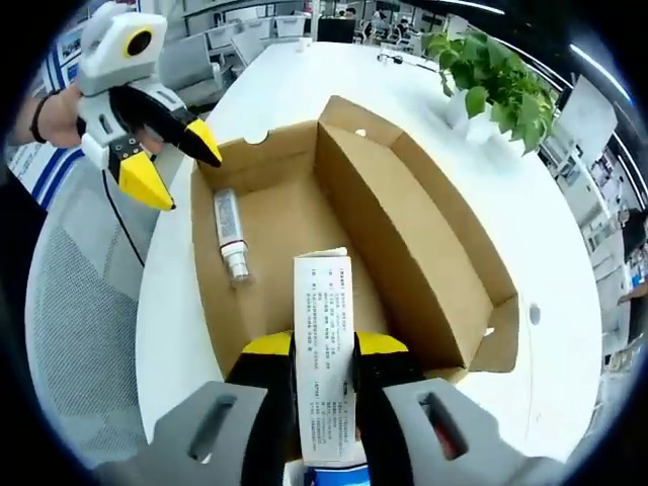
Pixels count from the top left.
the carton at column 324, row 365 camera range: 9 centimetres
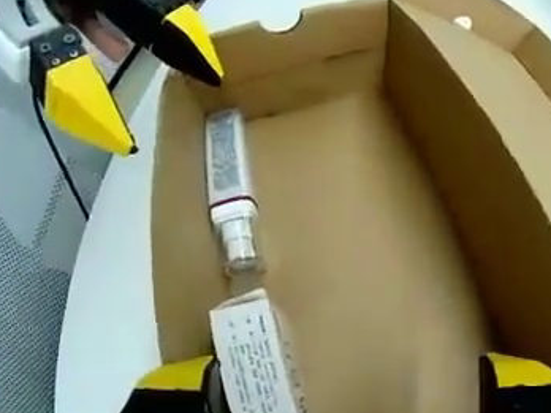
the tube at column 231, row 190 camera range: 20 centimetres
